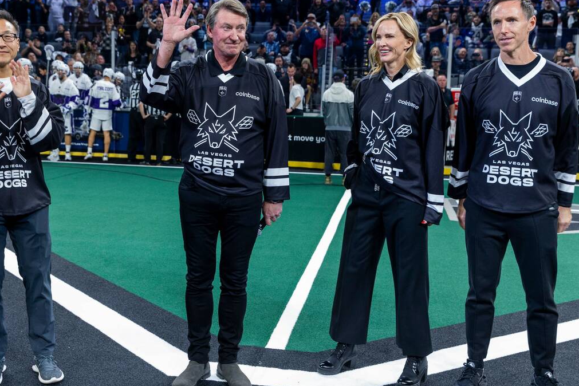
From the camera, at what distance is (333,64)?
647 inches

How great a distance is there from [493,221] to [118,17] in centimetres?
2020

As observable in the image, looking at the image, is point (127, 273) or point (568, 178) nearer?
point (568, 178)

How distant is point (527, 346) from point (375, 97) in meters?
2.13

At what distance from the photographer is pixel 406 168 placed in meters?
4.14

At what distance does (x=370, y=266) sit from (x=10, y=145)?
2.33m

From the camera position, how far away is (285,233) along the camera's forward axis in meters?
8.61

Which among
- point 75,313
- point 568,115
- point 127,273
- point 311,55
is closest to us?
point 568,115

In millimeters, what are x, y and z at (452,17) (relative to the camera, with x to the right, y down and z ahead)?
(4491, -4833, 18902)

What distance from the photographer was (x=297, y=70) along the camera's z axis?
1668cm

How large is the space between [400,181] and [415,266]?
1.76 ft

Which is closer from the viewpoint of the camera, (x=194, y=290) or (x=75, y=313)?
(x=194, y=290)

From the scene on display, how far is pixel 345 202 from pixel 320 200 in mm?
420

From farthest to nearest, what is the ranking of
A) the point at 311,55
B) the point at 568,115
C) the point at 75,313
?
the point at 311,55 > the point at 75,313 > the point at 568,115

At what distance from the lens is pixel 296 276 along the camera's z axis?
6623mm

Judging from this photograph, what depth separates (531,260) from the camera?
157 inches

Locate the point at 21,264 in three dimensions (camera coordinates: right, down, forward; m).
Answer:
(-1.63, 0.44, 4.08)

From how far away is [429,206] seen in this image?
4145 mm

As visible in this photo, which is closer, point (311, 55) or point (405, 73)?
point (405, 73)

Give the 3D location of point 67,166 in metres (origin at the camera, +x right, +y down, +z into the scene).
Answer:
(-4.88, -0.57, 14.85)

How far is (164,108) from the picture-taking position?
13.3ft

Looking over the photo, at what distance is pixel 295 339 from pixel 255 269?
6.47 ft

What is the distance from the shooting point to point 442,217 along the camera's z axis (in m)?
9.92
